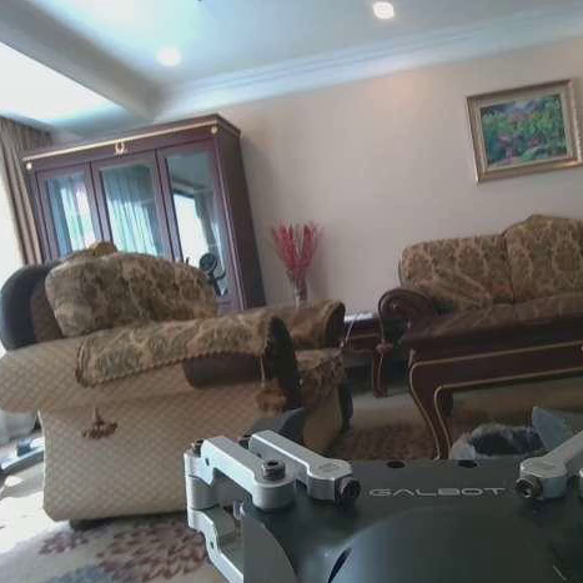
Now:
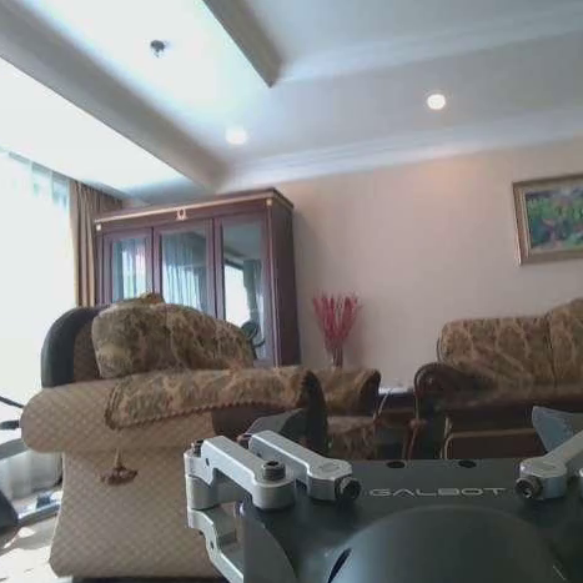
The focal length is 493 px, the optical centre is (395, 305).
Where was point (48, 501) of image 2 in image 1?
[28, 449]
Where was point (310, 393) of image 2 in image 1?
[277, 337]
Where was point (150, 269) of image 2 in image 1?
[94, 207]
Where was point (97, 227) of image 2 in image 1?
[28, 166]
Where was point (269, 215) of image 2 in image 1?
[215, 143]
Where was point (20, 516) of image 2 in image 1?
[3, 466]
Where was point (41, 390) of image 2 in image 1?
[5, 353]
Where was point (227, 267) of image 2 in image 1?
[177, 199]
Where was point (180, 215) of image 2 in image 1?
[118, 148]
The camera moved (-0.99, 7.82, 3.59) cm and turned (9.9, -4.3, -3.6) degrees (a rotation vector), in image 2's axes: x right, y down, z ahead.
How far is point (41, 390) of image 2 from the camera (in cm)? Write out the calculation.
In image 1: (5, 353)
Lens distortion: small
With the camera's turn undone = (5, 353) rotated by (-9.9, 4.3, 3.6) degrees = (48, 413)
Disparity in y = 413 - 390 = 23 px
Pixels from centre = 413 - 305 = 108 px
Depth = (focal length * move down - pixels from centre * move ahead) / disparity = (493 * 7.82 - 108 * 3.59) / 23 = (3855.26 - 387.72) / 23 = 3467.54 / 23 = 150.8 cm
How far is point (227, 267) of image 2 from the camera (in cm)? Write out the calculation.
In image 1: (177, 199)
Lens distortion: small
With the camera's turn undone = (177, 199) rotated by (-9.9, 4.3, 3.6) degrees = (228, 276)
Disparity in y = 276 - 267 = 9 px, too small to triangulate
Depth by eye: about 360.9 cm
